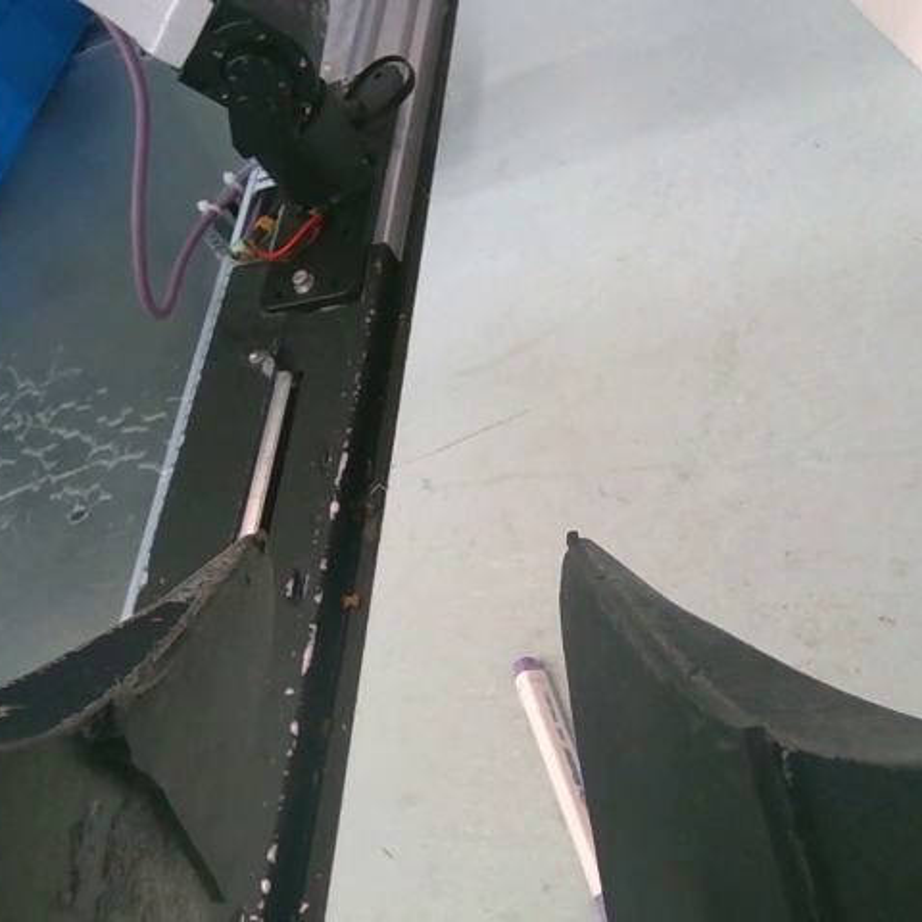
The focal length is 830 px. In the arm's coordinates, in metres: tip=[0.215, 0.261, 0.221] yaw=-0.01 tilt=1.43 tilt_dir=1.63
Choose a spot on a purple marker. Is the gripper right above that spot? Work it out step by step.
Purple marker: at (556, 740)
Where the gripper would land: (642, 759)
Error right in the image ~ -0.032 m
Error up in the image ~ 0.009 m
Image right, in the arm's axes = (cos(yaw), sin(yaw)) = (cos(-0.01), sin(-0.01)) = (1.000, -0.010)
Image up, in the arm's axes = (-sin(yaw), cos(yaw)) = (0.010, 1.000)
Move = error right * image right + error up * image up = -0.032 * (1.000, -0.010) + 0.009 * (0.010, 1.000) = (-0.032, 0.009) m
Goal = tip + move = (0.215, 0.261) + (-0.032, 0.009) = (0.183, 0.270) m
Distance to move = sqrt((-0.032)**2 + 0.009**2) = 0.033 m
Lined up (within 0.02 m)? 0.033 >= 0.02, so no
